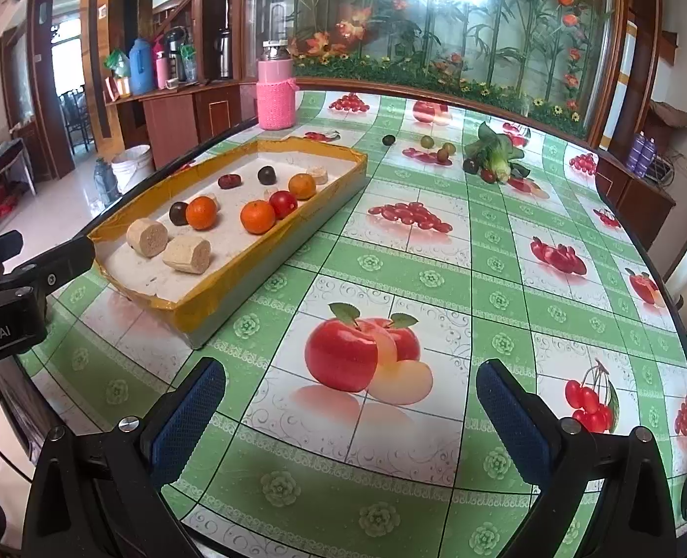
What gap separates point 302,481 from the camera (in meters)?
0.142

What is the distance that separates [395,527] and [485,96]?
1.470 m

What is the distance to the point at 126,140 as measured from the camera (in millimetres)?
1541

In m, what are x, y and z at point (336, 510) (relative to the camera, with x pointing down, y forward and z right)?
(0.127, 0.130, -0.004)

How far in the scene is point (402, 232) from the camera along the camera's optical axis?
31.0cm

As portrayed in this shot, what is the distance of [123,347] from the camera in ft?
0.619

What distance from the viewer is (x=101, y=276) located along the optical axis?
0.782ft

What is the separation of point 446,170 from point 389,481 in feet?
1.436

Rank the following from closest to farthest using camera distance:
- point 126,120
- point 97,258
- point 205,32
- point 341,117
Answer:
point 97,258 → point 341,117 → point 205,32 → point 126,120

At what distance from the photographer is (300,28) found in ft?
3.474

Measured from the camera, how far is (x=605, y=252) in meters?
0.325

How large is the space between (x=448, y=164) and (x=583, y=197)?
0.308 metres

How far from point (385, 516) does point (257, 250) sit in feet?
0.626

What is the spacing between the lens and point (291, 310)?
0.228m

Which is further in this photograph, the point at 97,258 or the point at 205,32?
the point at 205,32

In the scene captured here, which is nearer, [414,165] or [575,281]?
[575,281]

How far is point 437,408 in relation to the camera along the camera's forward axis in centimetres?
17.8

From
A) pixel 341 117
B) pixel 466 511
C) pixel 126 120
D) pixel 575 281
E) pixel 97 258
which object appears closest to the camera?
pixel 466 511

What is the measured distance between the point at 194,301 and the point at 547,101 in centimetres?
157.4

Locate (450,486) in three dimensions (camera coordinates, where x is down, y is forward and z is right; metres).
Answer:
(0.122, 0.140, 0.062)

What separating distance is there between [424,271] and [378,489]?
0.189 metres

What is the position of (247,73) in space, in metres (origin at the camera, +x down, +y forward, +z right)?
(-1.043, 1.228, -0.496)

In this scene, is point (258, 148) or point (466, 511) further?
point (258, 148)
